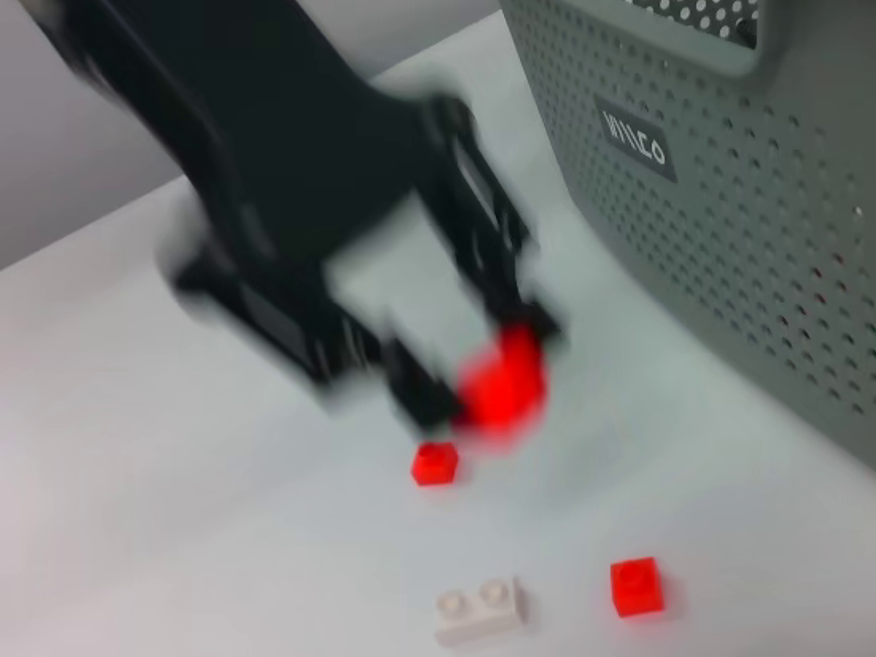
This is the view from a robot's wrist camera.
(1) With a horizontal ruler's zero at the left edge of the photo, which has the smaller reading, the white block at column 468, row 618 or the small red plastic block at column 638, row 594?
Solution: the white block
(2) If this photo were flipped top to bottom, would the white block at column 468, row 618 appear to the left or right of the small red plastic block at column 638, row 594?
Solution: left
